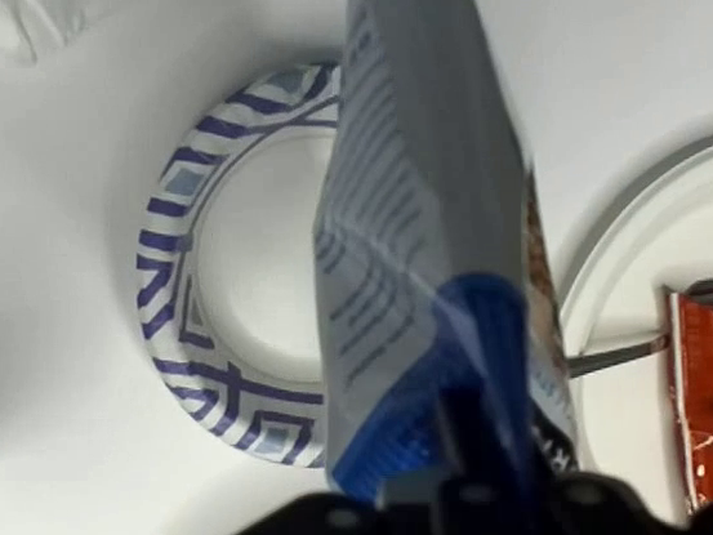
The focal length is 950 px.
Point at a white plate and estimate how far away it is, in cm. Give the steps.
Pixel: (227, 286)
Edge pixels: (226, 442), (241, 90)
Size in pixels = sqrt((241 - 226)**2 + (442 - 90)**2) = 352 px
Real size ~ 12.6 cm
Depth = focal length * real size / size in pixels = 950 * 12.6 / 352 = 34.0 cm
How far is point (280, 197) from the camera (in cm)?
36.5
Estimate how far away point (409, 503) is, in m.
0.13
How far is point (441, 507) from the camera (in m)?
0.12
